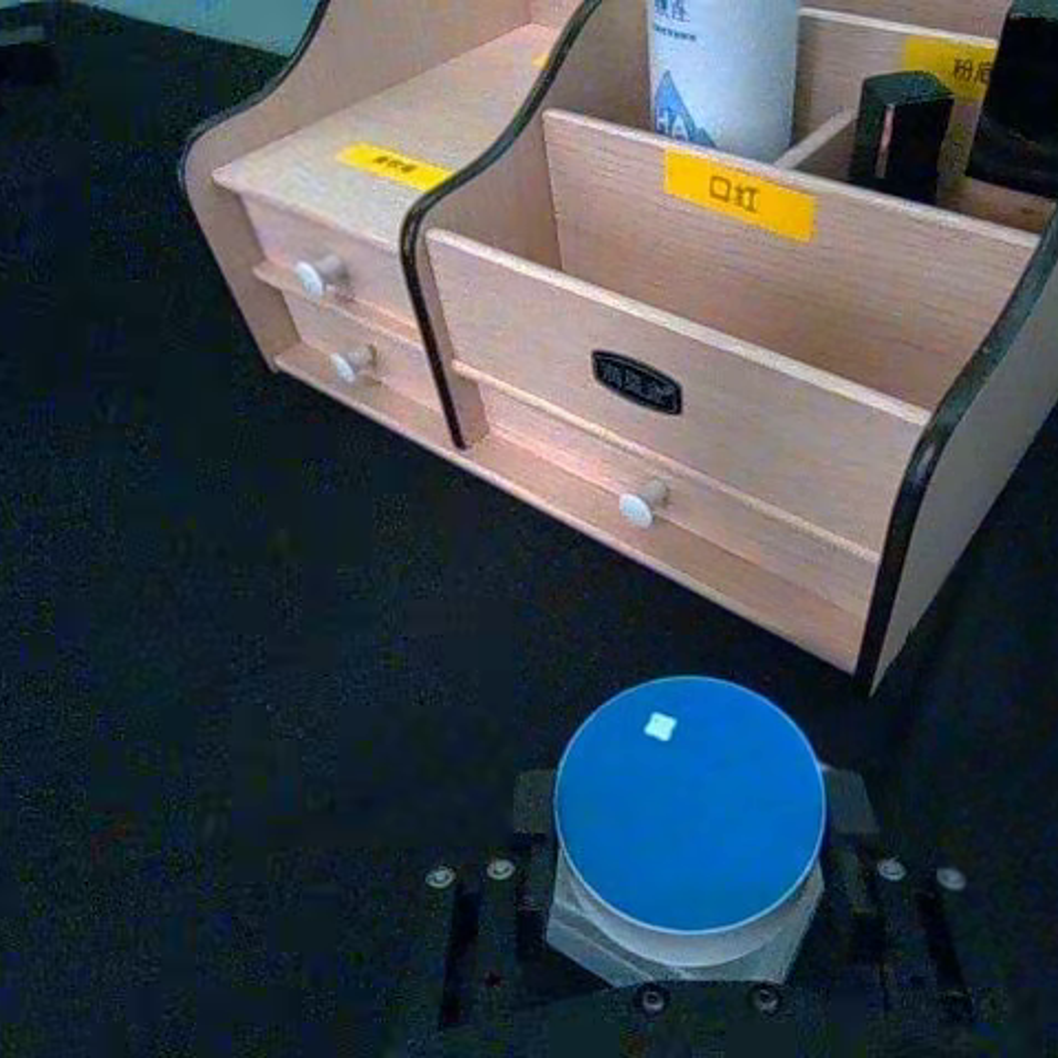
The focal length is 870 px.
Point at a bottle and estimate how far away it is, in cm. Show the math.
Location: (721, 54)
Endpoints: (651, 80), (794, 80)
Apparent span = 794 - 651 = 143 px
Real span ≈ 4.3 cm
Distance = focal length · real span / apparent span = 870 · 4.3 / 143 = 26.2 cm
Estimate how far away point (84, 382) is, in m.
0.366
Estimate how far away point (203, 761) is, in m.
0.244
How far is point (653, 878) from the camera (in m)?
0.140
